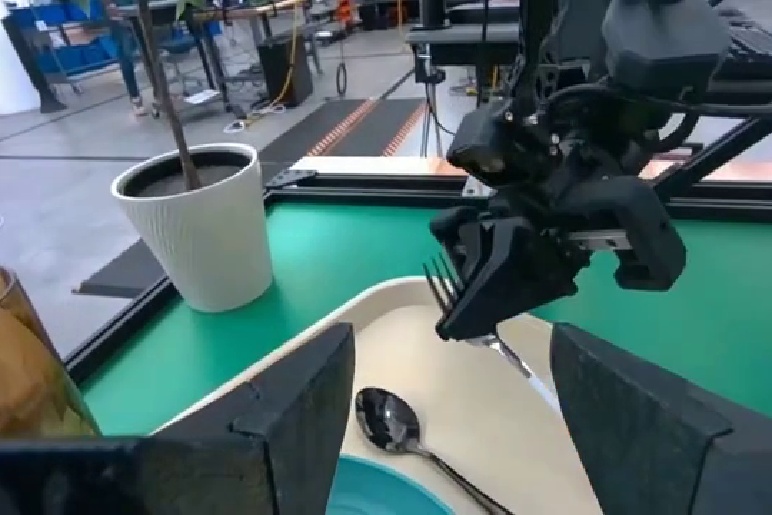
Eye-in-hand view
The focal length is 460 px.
The plate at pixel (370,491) closer than 10 inches to the fingertips? Reply YES or NO. YES
The tray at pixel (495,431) closer than 5 inches to the fingertips? Reply YES or NO. NO
The dark spoon closer than 15 inches to the fingertips? Reply YES or NO. YES
